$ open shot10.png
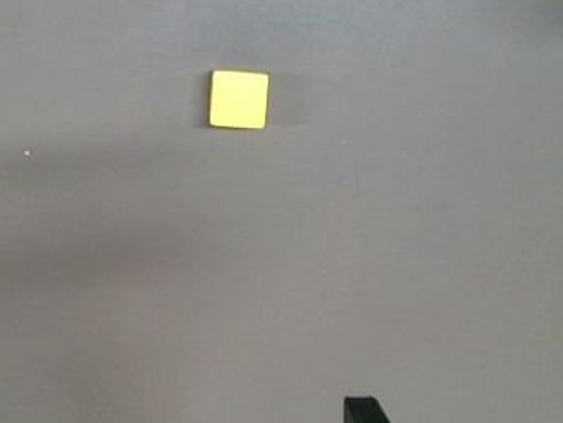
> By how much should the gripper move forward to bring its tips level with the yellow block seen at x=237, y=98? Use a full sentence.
Projected onto the approach axis, the distance from the fingertips to the yellow block seen at x=237, y=98 comes to 16.6 inches.
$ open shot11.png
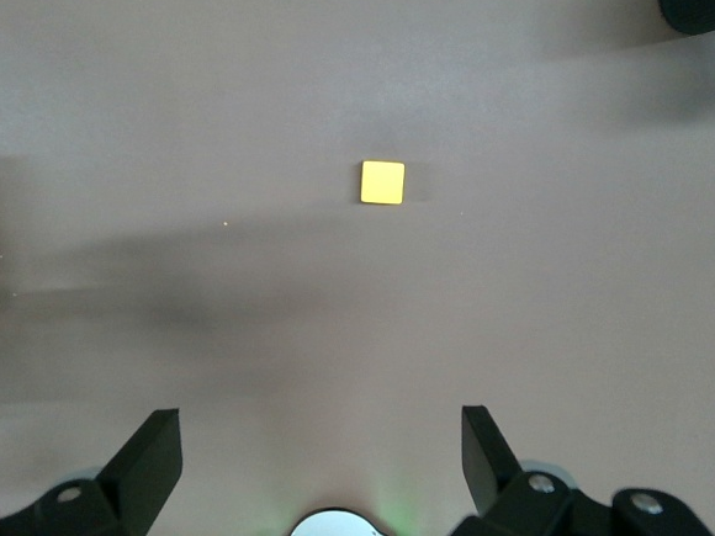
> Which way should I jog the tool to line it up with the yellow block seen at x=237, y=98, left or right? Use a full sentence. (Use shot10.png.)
To bring the tool in line with the yellow block seen at x=237, y=98, nudge it right.
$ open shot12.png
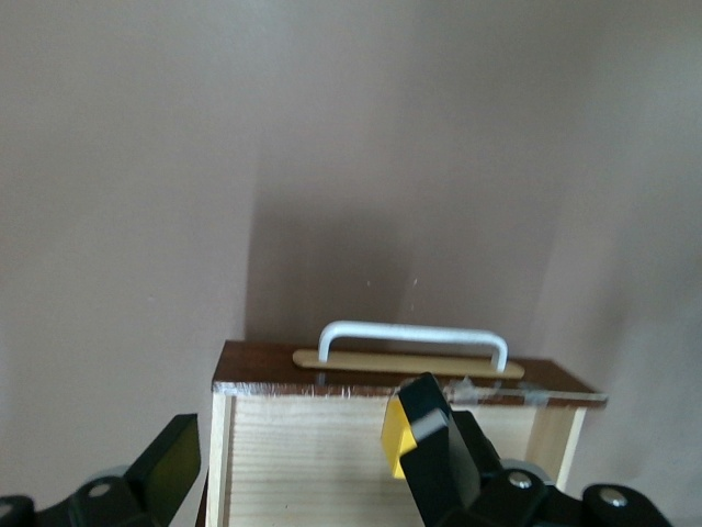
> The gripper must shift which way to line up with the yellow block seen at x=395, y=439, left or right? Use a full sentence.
Relative to the end effector, the yellow block seen at x=395, y=439 falls on the right.
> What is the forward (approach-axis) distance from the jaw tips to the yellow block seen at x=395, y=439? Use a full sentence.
Along the gripper's pointing direction, the yellow block seen at x=395, y=439 lies ahead of the fingertips by 5.6 inches.
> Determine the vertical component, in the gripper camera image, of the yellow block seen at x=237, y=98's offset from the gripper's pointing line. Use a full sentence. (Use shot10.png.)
In the end effector frame, the vertical misalignment between the approach axis and the yellow block seen at x=237, y=98 is 3.2 inches up.
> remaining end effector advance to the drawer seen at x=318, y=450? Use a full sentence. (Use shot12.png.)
Along the tool axis, the drawer seen at x=318, y=450 sits beyond the tool tip by 8.7 inches.
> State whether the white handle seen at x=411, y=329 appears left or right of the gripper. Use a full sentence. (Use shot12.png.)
For alignment with the white handle seen at x=411, y=329, the direction of travel is right.
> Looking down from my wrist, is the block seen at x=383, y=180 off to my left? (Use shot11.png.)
no
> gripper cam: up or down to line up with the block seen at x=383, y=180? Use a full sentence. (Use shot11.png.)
To face the block seen at x=383, y=180 head-on, the arm should shift in its camera frame up.
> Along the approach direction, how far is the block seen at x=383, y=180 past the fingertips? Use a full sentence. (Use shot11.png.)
The block seen at x=383, y=180 lies ahead of the gripper tips, along the gripper axis, by 16.6 inches.
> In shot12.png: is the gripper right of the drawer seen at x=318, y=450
yes
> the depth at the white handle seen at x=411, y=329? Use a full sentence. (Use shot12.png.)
The camera's distance to the white handle seen at x=411, y=329 comes out to 14.0 inches.
